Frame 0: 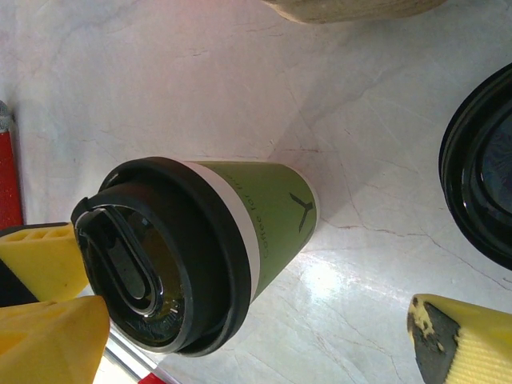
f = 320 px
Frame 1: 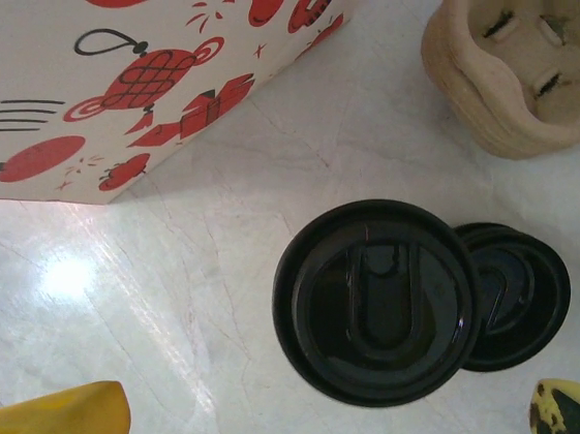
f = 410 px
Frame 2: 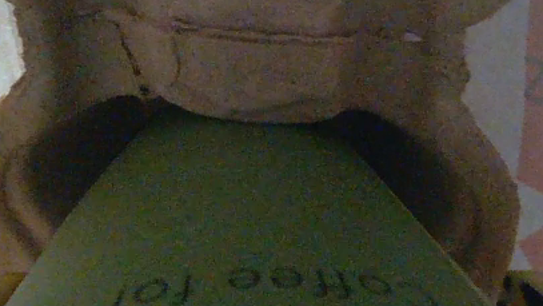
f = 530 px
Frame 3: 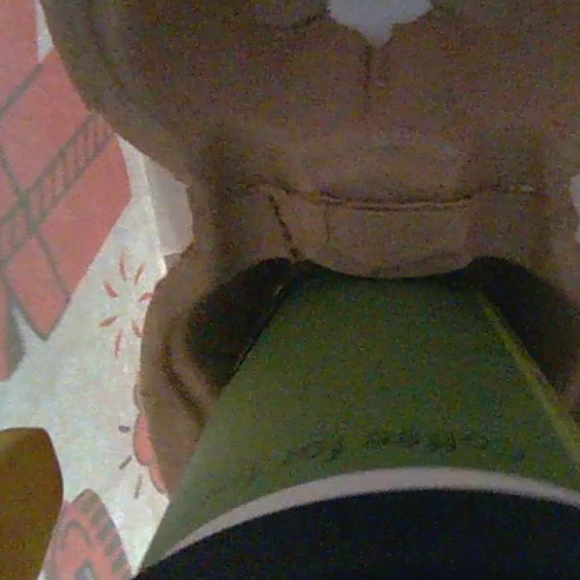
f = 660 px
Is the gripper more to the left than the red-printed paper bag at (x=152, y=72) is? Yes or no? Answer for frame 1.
no

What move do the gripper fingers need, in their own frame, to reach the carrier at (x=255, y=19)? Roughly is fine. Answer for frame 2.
To get to the carrier at (x=255, y=19): 0 cm left, 5 cm up and 2 cm forward.

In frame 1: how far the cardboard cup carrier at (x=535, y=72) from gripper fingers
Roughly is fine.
Approximately 23 cm.

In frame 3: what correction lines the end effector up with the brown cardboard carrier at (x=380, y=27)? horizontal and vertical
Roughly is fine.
Translate 0 cm left and 5 cm up.

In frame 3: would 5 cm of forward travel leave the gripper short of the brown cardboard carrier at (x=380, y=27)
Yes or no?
yes

